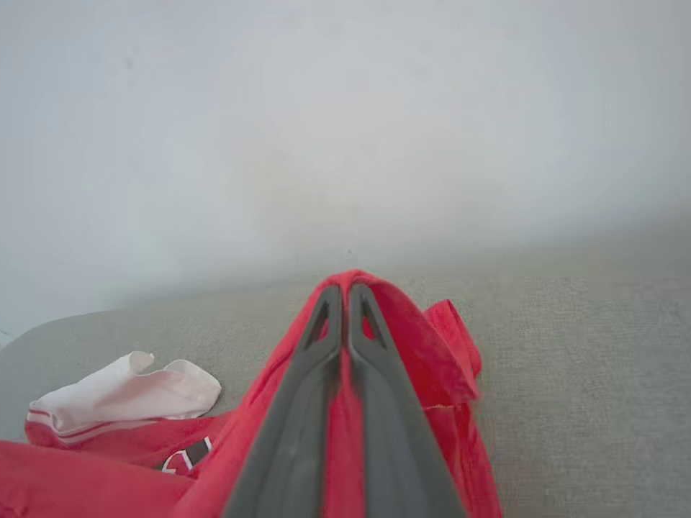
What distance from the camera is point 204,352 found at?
1.232 feet

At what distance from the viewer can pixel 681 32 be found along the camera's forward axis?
287 mm

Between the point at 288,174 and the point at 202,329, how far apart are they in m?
0.215

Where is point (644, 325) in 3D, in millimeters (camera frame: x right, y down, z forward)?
(221, 49, 244)

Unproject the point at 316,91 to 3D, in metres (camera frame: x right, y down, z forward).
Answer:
(-0.030, -0.175, 0.383)

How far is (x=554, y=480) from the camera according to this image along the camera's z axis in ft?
0.609

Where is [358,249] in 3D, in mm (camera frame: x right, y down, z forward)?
(19, -14, 505)

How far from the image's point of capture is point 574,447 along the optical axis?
195mm

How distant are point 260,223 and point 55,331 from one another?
0.378 m

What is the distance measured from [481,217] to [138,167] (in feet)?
1.493

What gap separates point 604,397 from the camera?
21.2 centimetres

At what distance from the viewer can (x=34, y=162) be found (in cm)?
51.4

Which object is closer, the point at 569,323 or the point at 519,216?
the point at 569,323

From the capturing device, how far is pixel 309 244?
517mm

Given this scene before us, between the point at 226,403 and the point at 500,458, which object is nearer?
the point at 500,458

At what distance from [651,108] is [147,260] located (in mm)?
701

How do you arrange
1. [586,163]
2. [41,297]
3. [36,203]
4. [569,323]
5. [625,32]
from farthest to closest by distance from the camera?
[41,297] → [36,203] → [586,163] → [625,32] → [569,323]

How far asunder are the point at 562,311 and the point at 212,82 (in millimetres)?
414

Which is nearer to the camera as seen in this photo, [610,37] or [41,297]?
[610,37]

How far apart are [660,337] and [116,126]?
0.598 m

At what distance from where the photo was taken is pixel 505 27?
0.316 m

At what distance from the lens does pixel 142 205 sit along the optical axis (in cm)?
52.9

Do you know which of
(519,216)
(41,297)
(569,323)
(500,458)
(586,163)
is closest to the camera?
(500,458)
